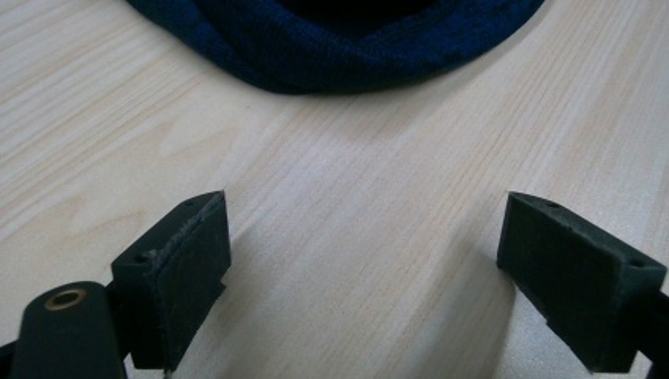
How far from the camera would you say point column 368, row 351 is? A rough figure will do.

Roughly 9 cm.

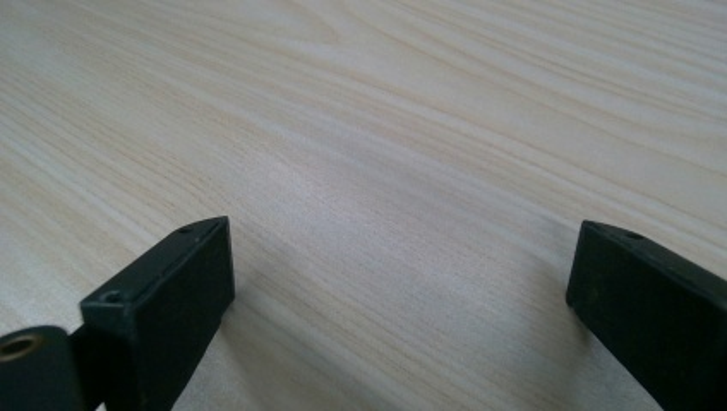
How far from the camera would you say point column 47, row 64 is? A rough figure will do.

Roughly 14 cm.

